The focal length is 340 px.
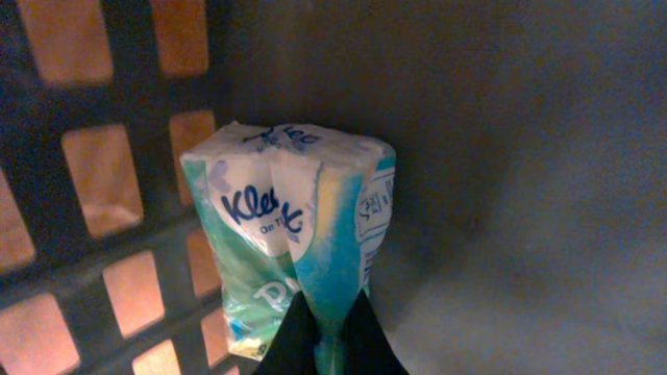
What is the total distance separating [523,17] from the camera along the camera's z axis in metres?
0.061

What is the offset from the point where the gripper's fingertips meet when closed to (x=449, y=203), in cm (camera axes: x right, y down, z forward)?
(2.9, -3.0, -1.3)

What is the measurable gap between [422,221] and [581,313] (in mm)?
39

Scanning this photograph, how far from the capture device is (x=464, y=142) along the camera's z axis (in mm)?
75

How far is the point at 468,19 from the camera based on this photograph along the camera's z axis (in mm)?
66

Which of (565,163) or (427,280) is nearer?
(565,163)

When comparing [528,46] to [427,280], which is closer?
[528,46]

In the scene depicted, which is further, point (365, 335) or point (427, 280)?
point (427, 280)

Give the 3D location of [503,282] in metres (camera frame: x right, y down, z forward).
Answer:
(0.040, 0.022, 0.080)

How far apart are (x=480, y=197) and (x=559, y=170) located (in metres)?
0.017

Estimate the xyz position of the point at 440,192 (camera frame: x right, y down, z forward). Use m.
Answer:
(0.026, 0.001, 0.083)

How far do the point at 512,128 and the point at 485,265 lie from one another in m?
0.034

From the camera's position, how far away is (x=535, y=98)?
0.064 metres

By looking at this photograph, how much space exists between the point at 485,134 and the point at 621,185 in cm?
2.5

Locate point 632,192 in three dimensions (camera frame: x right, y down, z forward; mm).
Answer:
(53, 1, 60)

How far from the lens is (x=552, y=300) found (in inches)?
2.94

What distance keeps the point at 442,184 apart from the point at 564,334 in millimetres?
43

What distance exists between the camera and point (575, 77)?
0.194 feet

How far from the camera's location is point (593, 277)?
0.068 meters

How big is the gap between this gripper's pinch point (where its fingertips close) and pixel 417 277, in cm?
2.6

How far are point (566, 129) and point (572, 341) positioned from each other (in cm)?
4.8

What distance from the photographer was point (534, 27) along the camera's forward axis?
0.061 metres

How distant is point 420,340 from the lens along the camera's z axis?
4.07 inches
